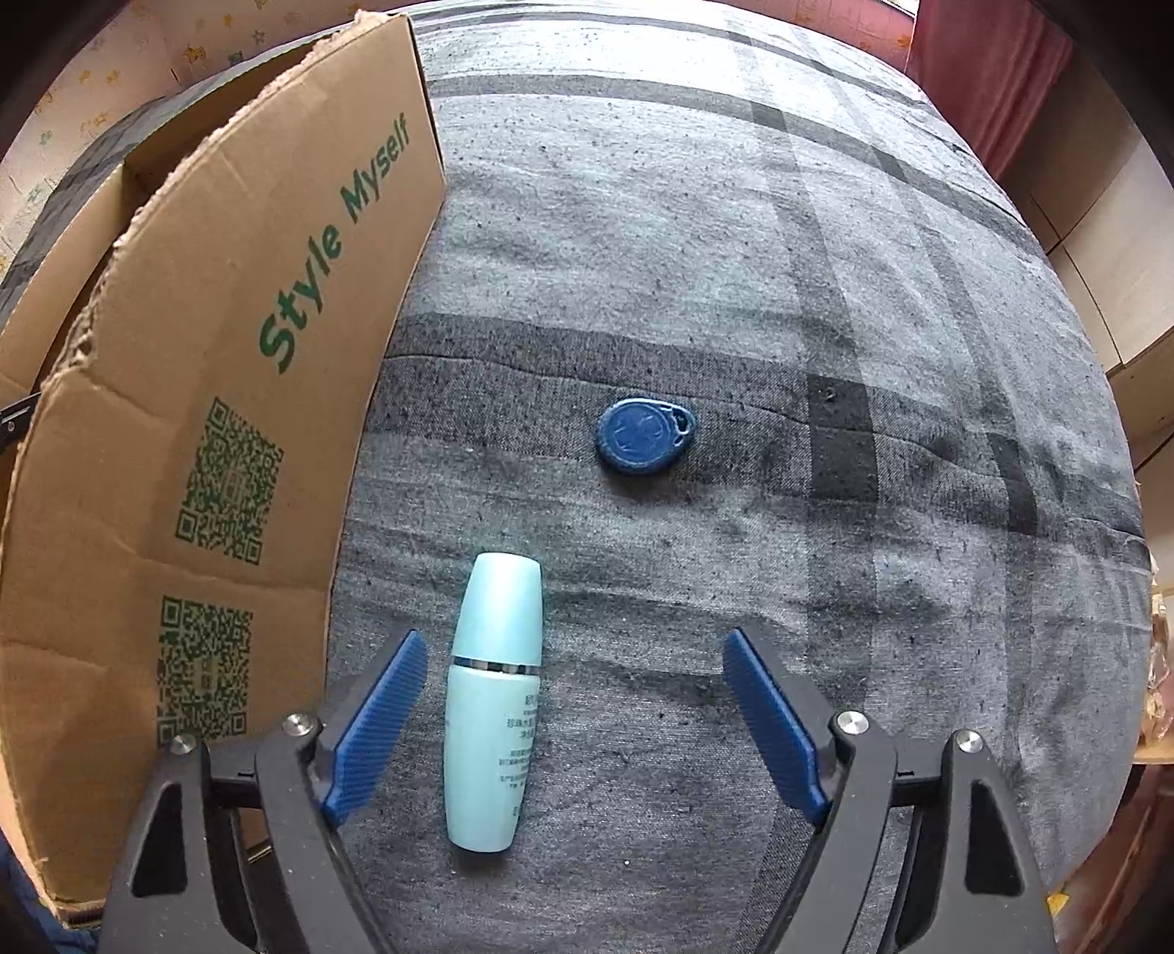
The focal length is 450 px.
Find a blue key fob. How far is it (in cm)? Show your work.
Location: (642, 435)
Opposite edges: (596, 435), (693, 435)
Size in the image = 693 - 596 = 97 px
Real size ≈ 3.2 cm
Distance from the camera = focal length × real size / size in the image = 450 × 3.2 / 97 = 14.8 cm
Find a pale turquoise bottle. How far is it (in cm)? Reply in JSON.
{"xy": [491, 707], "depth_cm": 10.8}
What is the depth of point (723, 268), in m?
0.175
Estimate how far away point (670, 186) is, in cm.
19.1
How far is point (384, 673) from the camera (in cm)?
8.8
